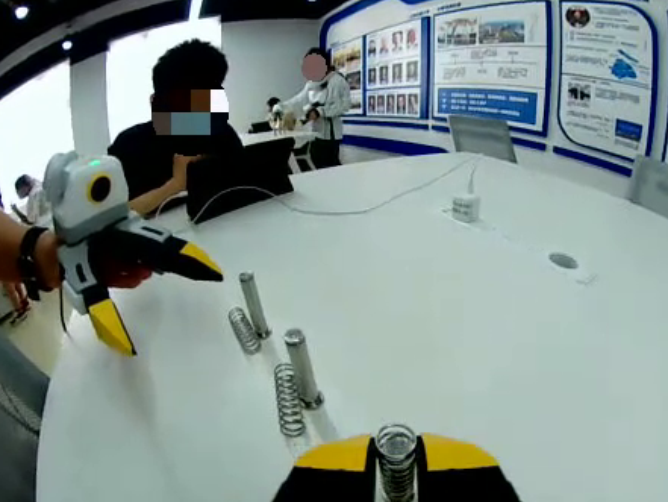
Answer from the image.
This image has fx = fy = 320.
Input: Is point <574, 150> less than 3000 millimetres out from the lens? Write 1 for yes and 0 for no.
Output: 1
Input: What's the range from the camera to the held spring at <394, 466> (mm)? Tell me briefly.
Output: 102 millimetres or so.
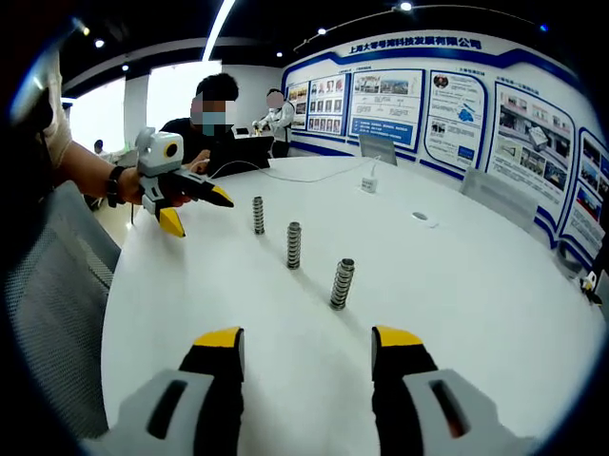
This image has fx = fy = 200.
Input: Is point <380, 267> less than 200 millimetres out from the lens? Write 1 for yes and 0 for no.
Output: 0
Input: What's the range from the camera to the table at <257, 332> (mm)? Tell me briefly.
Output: 161 millimetres or so.
